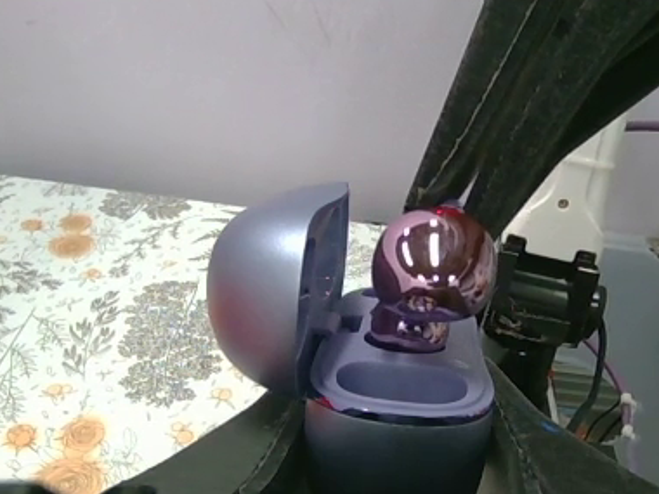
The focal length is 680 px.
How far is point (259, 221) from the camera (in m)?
0.10
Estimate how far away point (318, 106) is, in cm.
71.4
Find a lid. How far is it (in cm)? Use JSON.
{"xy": [278, 257], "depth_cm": 8.9}
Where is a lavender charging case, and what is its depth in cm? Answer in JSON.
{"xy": [398, 422], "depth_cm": 8.8}
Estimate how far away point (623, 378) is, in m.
0.59
